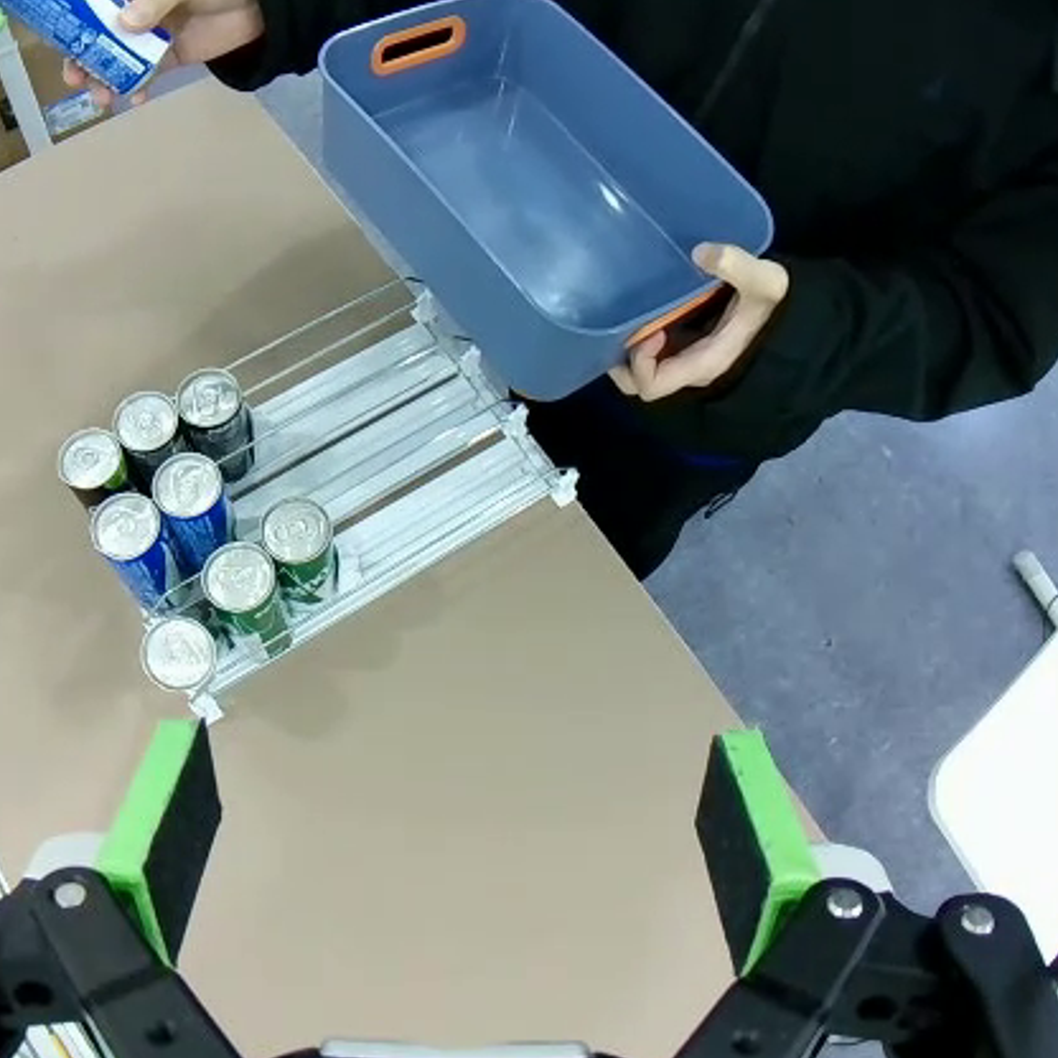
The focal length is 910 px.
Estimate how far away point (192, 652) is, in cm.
59.4
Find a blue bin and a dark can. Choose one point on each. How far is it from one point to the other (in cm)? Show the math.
Blue bin: at (532, 179), depth ≈ 64.6 cm
Dark can: at (217, 418), depth ≈ 68.9 cm
Offset across the image ≈ 29.7 cm
Depth offset = 68.9 - 64.6 = 4.3 cm
Distance = sqrt(offset across the image^2 + depth offset^2) = sqrt(29.7^2 + 4.3^2) = 30.0 cm
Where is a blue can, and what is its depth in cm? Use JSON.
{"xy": [64, 1], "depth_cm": 46.9}
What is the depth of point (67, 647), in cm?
73.3
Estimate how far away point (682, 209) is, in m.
0.603
